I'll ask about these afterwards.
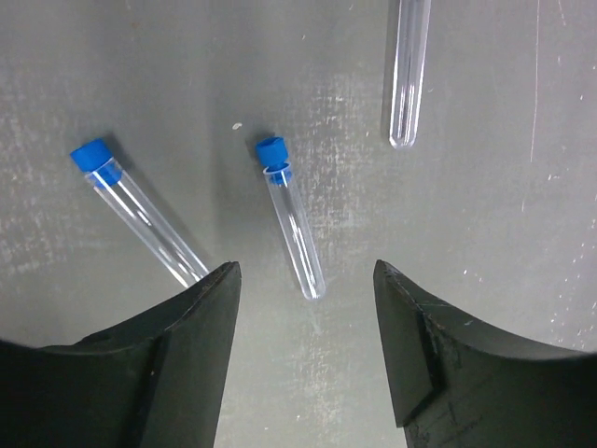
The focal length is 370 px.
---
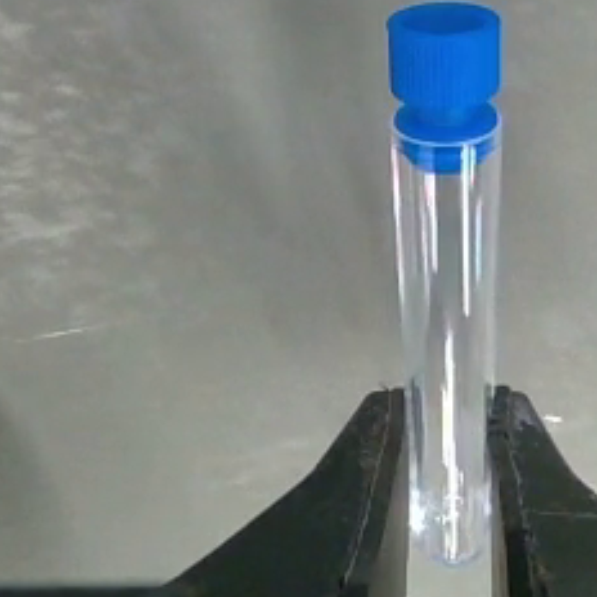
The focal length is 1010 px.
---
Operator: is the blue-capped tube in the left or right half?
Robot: Right
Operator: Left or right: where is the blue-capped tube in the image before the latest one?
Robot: Left
